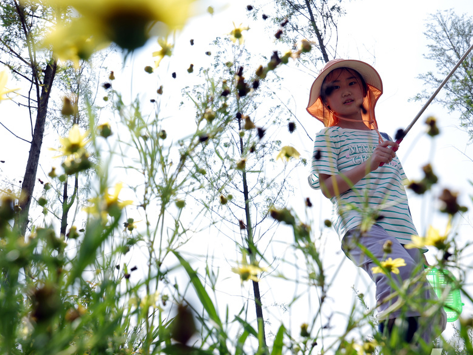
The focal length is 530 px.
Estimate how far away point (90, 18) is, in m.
0.419
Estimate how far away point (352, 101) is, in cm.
180.6
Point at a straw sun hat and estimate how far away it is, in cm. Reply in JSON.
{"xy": [368, 97], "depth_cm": 206.6}
